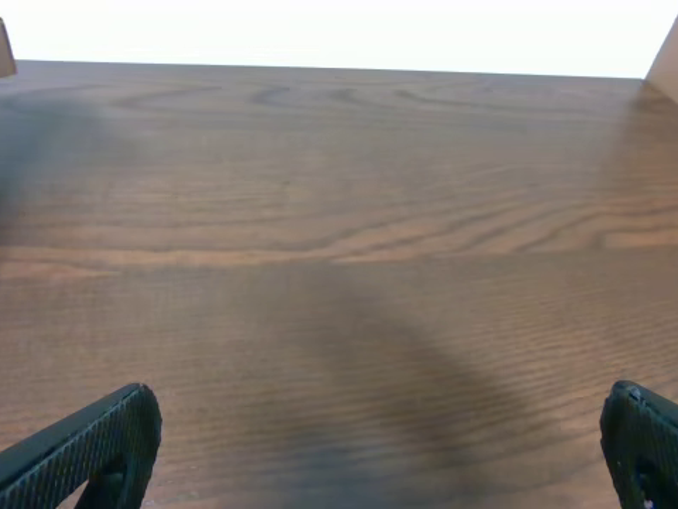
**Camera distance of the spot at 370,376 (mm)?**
262 millimetres

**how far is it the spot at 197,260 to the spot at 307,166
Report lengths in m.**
0.141 metres

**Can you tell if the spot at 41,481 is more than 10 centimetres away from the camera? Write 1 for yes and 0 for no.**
0

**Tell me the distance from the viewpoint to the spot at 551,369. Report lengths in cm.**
27.0 centimetres

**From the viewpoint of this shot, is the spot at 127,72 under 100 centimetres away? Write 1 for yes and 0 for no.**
1

